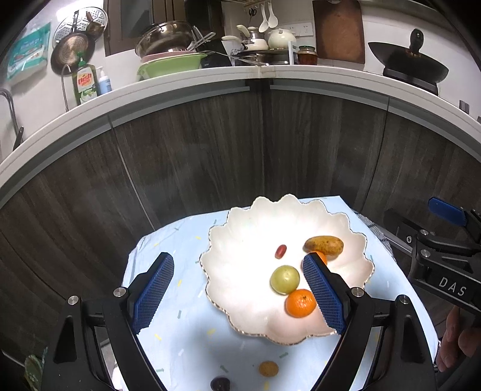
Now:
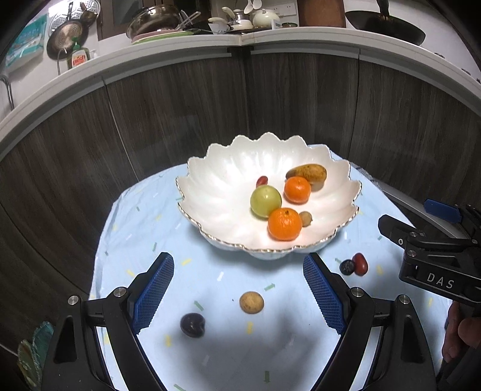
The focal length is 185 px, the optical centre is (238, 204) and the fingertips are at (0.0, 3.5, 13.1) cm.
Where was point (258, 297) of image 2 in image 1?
[274, 366]
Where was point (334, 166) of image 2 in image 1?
[351, 239]
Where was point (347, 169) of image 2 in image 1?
[363, 244]
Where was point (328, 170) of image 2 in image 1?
[345, 242]
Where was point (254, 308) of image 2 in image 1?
[271, 373]
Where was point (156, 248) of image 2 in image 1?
[181, 316]
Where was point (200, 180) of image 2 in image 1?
[221, 250]
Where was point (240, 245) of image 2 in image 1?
[262, 335]
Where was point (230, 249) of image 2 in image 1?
[254, 335]
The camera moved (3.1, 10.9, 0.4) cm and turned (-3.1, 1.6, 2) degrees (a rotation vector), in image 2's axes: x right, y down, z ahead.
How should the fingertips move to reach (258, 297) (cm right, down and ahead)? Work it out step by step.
In image 1: (274, 366)
Lens distortion: too large to triangulate
Depth by eye ≈ 18.6 cm
Right of the camera ≈ 2.3 cm
Down from the camera ≈ 10.4 cm
From the fingertips = (right, down, depth) − fingertips = (2.3, 10.4, 18.6) − (0.0, 3.5, 13.1) = (2.3, 6.9, 5.5) cm
Between the fingers? no
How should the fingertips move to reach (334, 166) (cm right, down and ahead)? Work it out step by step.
In image 1: (351, 239)
Lens distortion: too large to triangulate
Depth by eye ≈ 30.0 cm
Right of the camera ≈ 17.5 cm
Down from the camera ≈ -6.8 cm
From the fingertips = (right, down, depth) − fingertips = (17.5, -6.8, 30.0) − (0.0, 3.5, 13.1) = (17.5, -10.3, 16.9) cm
Between the fingers? no
